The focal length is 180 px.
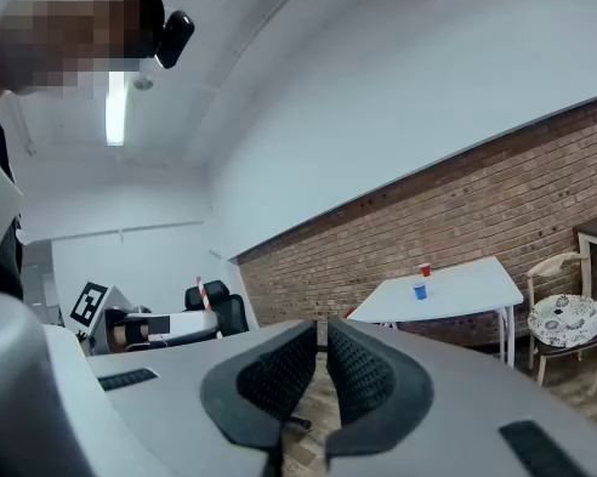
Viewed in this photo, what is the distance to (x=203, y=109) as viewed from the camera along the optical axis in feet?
6.991

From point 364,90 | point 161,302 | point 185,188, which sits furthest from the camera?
point 185,188

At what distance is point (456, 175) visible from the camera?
0.923m

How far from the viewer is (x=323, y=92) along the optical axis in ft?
4.499

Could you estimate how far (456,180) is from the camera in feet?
3.049

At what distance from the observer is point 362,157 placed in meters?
1.249

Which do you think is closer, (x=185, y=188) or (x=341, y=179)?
(x=341, y=179)

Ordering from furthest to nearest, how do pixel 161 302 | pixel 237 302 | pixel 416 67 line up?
pixel 161 302 → pixel 237 302 → pixel 416 67

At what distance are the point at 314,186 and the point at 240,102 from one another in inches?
71.66

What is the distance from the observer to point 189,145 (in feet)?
8.942

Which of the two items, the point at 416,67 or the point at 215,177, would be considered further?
the point at 215,177

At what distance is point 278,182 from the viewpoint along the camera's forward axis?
6.338 ft

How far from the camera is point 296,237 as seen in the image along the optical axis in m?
2.071

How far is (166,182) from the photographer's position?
2.891 meters

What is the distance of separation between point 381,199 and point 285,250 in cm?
129.3

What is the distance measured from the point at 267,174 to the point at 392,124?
4.703ft

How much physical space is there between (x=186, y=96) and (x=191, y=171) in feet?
5.172

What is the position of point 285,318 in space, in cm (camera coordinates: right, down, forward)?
(-19.0, 111.8, 247.4)

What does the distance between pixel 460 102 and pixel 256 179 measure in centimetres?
214.9

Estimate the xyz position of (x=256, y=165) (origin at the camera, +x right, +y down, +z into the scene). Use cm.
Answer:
(-53.7, -90.3, 217.9)

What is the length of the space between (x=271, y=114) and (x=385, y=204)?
1660 millimetres

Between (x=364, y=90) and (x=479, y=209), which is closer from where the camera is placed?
(x=479, y=209)

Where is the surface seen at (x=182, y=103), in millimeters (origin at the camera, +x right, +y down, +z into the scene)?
(-1631, -1778, 1938)
